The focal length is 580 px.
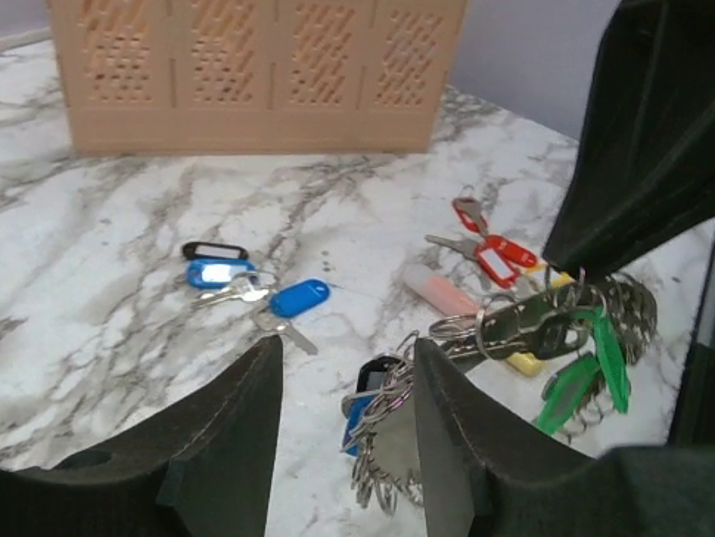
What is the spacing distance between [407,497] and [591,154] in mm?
215

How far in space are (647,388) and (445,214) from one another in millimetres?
219

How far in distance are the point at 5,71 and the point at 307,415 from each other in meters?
0.484

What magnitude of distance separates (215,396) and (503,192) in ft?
1.628

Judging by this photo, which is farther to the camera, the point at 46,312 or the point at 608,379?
the point at 46,312

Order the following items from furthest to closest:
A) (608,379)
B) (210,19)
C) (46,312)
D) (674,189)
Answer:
1. (210,19)
2. (46,312)
3. (608,379)
4. (674,189)

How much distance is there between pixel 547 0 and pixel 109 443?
68.7 cm

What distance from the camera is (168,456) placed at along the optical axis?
0.077m

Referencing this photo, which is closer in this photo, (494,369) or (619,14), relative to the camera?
(619,14)

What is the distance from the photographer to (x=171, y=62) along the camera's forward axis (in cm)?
46.1

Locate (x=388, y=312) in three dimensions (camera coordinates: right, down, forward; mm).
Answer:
(22, 32, 417)

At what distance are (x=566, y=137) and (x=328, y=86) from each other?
317 millimetres

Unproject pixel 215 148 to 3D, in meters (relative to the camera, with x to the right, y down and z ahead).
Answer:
(-0.127, -0.107, 0.522)

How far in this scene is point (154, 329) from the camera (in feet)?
1.220

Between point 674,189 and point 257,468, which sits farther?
point 674,189

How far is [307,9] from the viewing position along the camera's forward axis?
0.461 m

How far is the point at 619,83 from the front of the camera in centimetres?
17.2

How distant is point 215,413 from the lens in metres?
0.095

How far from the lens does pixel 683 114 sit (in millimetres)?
150

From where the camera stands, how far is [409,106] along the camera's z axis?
0.549 m

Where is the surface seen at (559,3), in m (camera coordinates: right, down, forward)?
(0.223, -0.292, 0.632)

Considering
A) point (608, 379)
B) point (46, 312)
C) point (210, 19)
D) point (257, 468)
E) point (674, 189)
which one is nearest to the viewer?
point (257, 468)

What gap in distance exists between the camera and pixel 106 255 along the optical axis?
16.28 inches
